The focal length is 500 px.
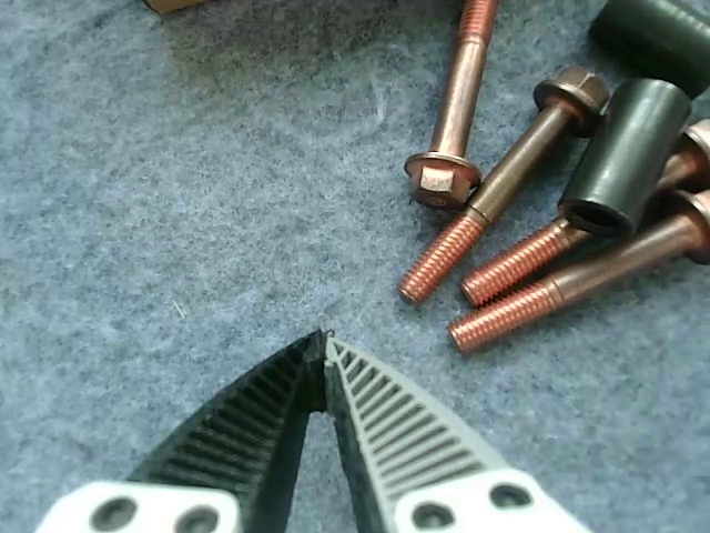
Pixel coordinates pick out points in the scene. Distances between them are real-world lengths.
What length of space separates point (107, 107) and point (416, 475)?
0.18m

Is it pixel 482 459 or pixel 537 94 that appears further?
pixel 537 94

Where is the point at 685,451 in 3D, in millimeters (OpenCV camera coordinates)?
(109, 62, 166)

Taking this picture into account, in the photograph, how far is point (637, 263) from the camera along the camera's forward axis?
0.526 feet

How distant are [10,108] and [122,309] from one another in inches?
3.75

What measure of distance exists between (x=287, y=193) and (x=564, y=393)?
0.12 m

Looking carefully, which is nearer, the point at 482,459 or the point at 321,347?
the point at 482,459

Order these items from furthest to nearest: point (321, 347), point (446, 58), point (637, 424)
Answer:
point (446, 58) > point (637, 424) > point (321, 347)

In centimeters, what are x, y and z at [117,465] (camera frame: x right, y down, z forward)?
(-8.2, 6.9, 17.3)

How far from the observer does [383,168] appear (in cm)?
19.0

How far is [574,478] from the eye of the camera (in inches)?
6.55

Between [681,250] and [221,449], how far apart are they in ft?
0.49

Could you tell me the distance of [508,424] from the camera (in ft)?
0.56

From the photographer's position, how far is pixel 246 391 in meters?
0.11

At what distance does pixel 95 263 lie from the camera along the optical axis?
0.19m

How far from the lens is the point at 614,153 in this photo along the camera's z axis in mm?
151

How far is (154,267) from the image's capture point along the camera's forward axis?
185mm

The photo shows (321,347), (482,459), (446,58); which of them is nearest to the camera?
(482,459)

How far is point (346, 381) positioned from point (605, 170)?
0.332 ft

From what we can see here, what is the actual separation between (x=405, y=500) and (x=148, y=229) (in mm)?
150

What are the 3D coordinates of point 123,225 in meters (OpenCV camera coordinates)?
(-0.087, -0.015, 0.188)

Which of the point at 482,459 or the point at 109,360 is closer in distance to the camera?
the point at 482,459

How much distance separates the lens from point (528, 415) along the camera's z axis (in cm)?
17.1
